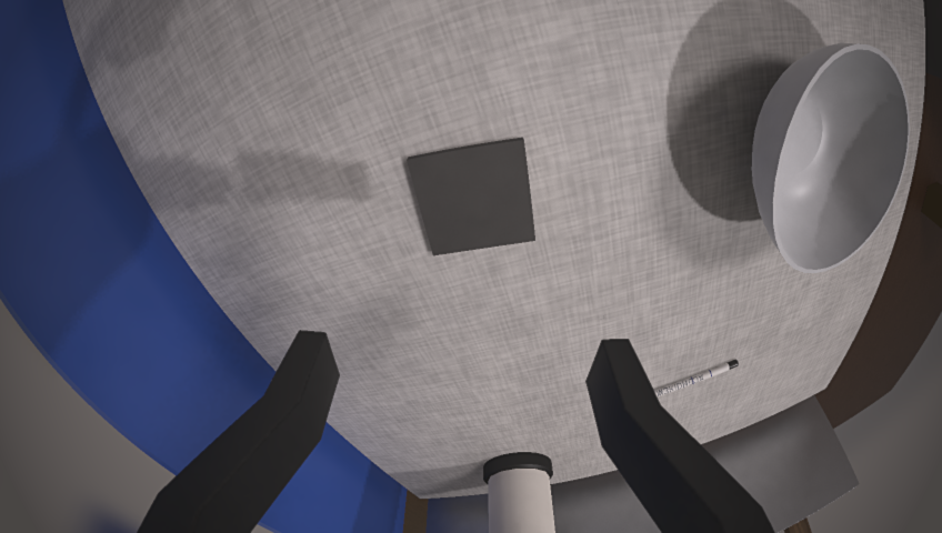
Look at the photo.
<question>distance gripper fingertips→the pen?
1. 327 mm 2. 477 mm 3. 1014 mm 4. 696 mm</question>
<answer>1. 327 mm</answer>
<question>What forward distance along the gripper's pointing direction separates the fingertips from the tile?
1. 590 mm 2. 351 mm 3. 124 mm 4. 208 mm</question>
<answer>3. 124 mm</answer>
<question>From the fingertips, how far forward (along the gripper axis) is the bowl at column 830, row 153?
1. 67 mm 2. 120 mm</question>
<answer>2. 120 mm</answer>
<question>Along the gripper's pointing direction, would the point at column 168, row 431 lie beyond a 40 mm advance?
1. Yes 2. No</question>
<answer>2. No</answer>
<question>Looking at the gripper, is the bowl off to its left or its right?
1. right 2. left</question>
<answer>1. right</answer>
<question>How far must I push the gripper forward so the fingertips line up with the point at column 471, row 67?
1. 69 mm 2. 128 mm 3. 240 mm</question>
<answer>2. 128 mm</answer>
